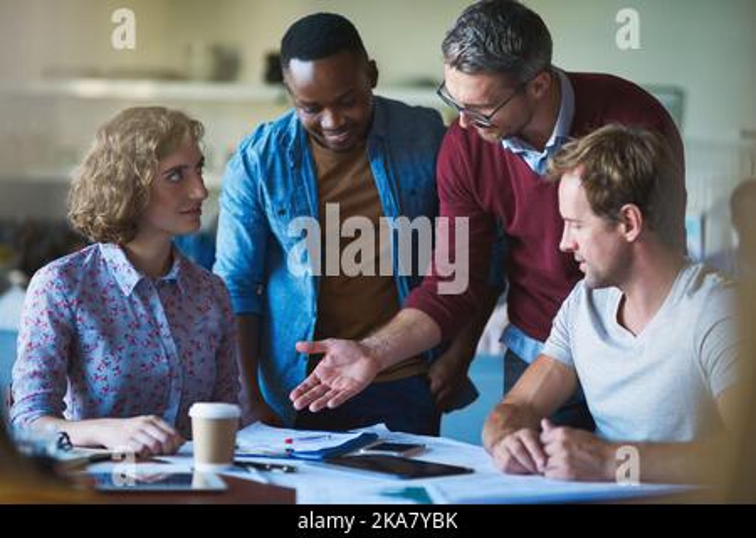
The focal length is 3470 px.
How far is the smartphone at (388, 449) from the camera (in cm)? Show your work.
Edge pixels: (363, 448), (422, 452)
Physical span parallel to the image plane: about 9.9 cm
Span in the image = sqrt((422 - 363)^2 + (452 - 448)^2) = 59 px
Distance = focal length * physical span / span in the image = 3470 * 9.9 / 59 = 582.3 cm
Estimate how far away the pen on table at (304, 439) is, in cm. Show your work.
Edge pixels: (284, 441), (329, 437)
Physical span parallel to the image plane: about 7.8 cm
Span in the image = sqrt((329 - 284)^2 + (441 - 437)^2) = 45 px
Distance = focal length * physical span / span in the image = 3470 * 7.8 / 45 = 601.5 cm
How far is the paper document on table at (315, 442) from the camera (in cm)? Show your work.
Edge pixels: (236, 438), (369, 445)
Physical span parallel to the image plane: about 22.6 cm
Span in the image = sqrt((369 - 236)^2 + (445 - 438)^2) = 133 px
Distance = focal length * physical span / span in the image = 3470 * 22.6 / 133 = 589.6 cm
